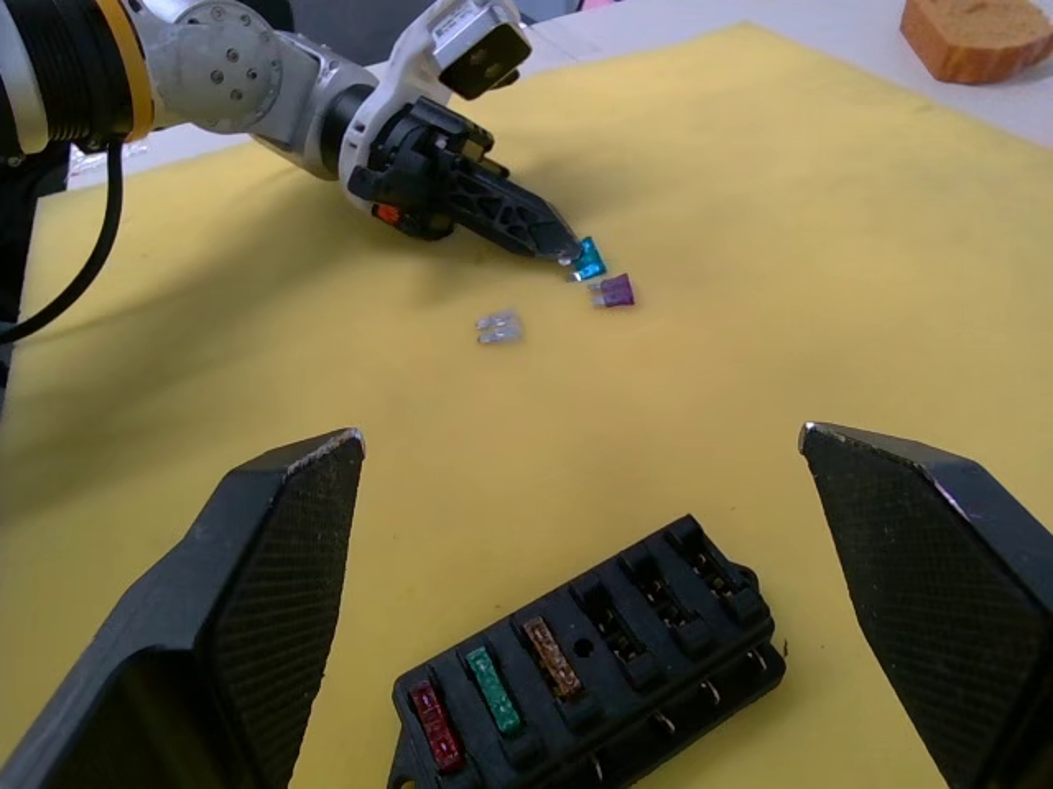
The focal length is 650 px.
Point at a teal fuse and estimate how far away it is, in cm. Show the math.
Position in the image: (502, 710)
Edges: (473, 650), (514, 734)
Span in pixels = √((514 - 473)² + (734 - 650)²) = 93 px
Real span ≈ 2.3 cm
Depth = focal length × real span / span in pixels = 650 × 2.3 / 93 = 16.1 cm
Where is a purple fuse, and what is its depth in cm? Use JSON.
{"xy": [612, 291], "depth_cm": 29.8}
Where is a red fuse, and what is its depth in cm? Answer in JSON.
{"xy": [445, 747], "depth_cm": 14.4}
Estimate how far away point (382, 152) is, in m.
0.306
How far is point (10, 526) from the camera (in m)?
0.232
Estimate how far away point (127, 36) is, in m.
0.264
